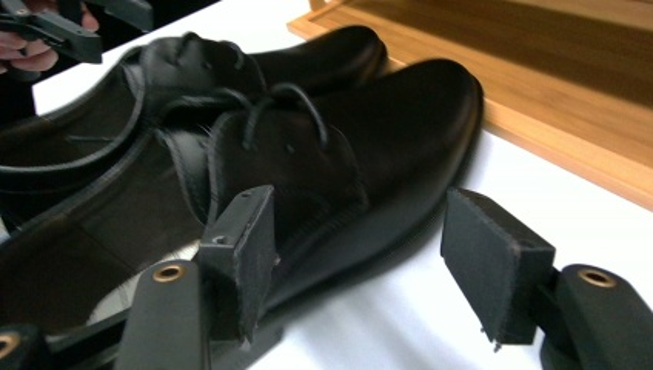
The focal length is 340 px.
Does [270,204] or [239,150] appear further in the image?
[239,150]

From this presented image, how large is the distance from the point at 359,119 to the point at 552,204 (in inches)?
4.84

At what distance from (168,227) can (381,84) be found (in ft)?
0.499

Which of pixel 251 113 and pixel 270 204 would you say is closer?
pixel 270 204

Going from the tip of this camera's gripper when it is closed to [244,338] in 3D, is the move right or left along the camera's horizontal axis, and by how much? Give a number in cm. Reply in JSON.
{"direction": "left", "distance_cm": 2.6}

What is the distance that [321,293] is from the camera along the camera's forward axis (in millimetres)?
172

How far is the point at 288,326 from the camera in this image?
0.182 m

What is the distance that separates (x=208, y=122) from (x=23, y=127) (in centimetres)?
14.0

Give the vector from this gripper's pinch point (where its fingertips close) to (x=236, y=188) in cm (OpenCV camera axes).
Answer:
(-4.3, -0.5, 1.6)

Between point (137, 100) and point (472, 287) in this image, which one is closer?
point (472, 287)

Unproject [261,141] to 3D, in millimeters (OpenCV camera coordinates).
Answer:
(-27, -18, 138)

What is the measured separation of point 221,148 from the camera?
129mm

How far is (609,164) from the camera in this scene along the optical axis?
193mm

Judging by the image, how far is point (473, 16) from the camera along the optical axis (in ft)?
1.101

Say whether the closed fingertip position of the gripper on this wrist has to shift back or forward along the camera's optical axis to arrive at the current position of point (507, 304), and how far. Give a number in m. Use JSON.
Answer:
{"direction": "back", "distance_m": 0.041}

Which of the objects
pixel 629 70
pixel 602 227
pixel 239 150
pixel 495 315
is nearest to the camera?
pixel 495 315

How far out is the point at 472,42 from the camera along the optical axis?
1.009 ft

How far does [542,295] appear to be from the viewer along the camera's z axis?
67mm

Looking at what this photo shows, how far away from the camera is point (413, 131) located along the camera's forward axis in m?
0.186

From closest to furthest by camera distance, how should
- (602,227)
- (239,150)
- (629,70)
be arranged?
(239,150)
(602,227)
(629,70)

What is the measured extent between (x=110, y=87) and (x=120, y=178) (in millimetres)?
87

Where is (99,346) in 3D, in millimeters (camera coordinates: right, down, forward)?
(-42, 30, 61)

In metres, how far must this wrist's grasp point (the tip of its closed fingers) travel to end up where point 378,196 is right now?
0.055

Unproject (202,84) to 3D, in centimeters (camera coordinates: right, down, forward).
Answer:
(-6.9, -5.6, 18.6)

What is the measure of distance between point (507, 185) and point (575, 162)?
0.133ft

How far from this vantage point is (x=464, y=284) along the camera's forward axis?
9.0cm
